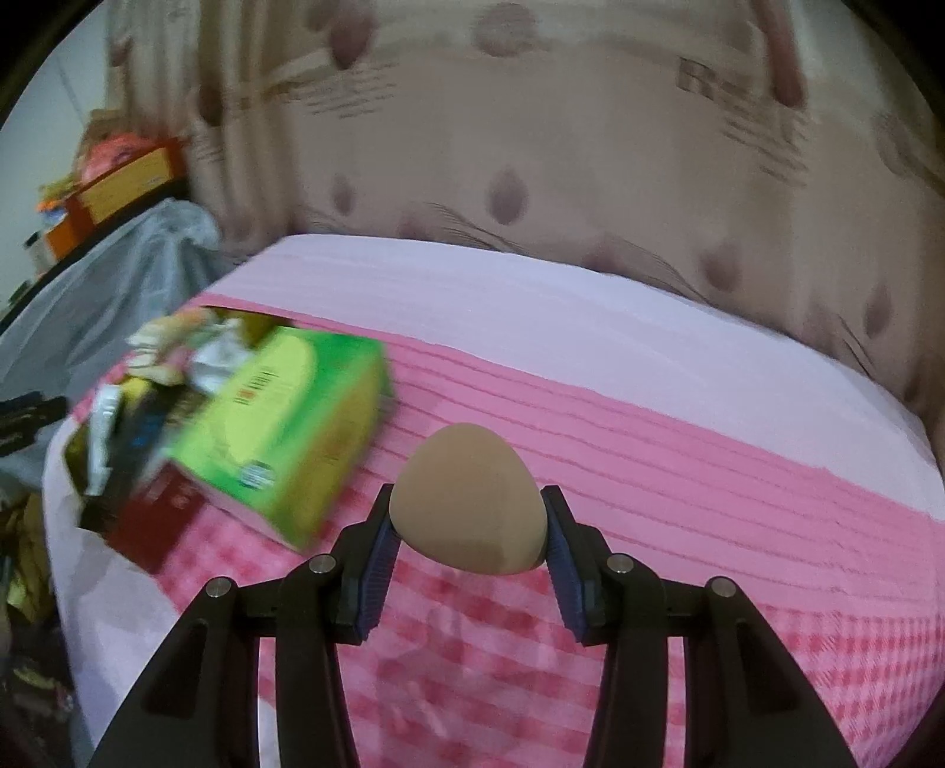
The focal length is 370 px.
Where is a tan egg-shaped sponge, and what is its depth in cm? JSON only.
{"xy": [467, 505], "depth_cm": 9.0}
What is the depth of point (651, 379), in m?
0.273
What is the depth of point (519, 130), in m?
0.348
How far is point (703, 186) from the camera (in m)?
0.290
